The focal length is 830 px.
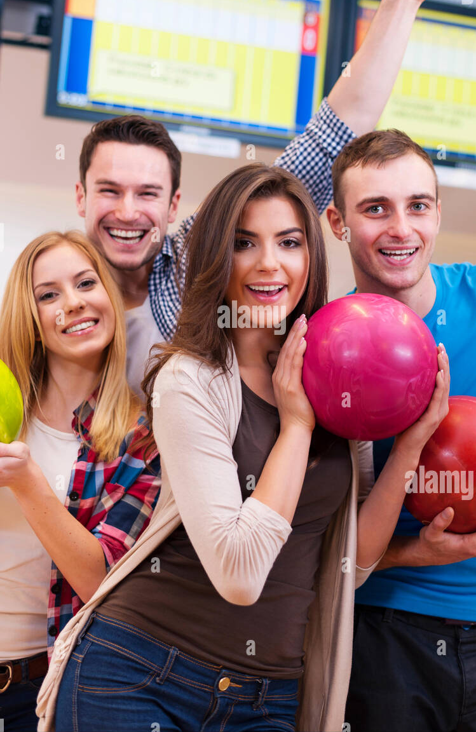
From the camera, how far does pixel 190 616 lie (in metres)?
1.55

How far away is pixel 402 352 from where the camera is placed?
1.54 metres

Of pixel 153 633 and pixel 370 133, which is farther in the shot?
pixel 370 133

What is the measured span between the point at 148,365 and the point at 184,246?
11.0 inches

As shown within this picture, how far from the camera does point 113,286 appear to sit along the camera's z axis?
85.5 inches

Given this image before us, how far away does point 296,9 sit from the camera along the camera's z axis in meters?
2.89

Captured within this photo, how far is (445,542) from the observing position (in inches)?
66.5

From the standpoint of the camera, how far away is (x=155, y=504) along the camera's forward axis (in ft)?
6.22

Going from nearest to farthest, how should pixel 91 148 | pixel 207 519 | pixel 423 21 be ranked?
pixel 207 519 < pixel 91 148 < pixel 423 21

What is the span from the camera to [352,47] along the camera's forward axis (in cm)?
289

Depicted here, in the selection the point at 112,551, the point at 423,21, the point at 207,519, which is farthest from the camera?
the point at 423,21

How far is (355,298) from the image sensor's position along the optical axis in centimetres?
164

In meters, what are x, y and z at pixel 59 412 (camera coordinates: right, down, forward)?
(-0.44, 0.12, 2.08)

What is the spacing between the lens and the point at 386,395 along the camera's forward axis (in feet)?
5.06

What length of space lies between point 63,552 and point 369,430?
2.33 feet

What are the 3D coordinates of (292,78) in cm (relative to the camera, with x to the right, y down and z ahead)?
(19, -101, 290)

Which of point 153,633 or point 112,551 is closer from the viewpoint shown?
point 153,633

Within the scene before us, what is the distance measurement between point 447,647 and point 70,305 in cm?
118

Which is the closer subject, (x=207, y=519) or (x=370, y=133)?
(x=207, y=519)

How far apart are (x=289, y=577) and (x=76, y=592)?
535 mm

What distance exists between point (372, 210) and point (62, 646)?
1.14 metres

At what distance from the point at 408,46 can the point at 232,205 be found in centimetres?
170

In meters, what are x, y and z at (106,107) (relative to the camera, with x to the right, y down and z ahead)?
(-0.44, -0.87, 2.78)
